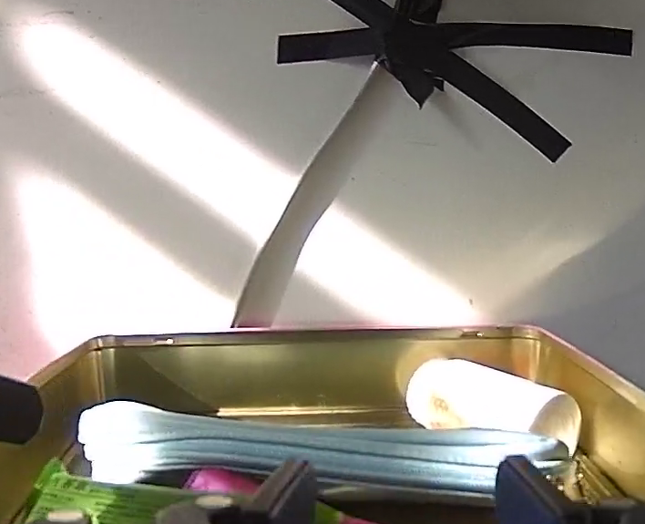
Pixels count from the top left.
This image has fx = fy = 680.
In this image, is pixel (588, 0) over 20 cm away from the camera? -> Yes.
In this image, is pixel (63, 119) over 20 cm away from the camera? -> Yes.
In this image, is pixel (335, 223) over 65 cm away from the camera? -> No.
In this image, is pixel (5, 300) over 100 cm away from the camera? -> No.
In this image, is pixel (490, 287) over 22 cm away from the camera? -> Yes.
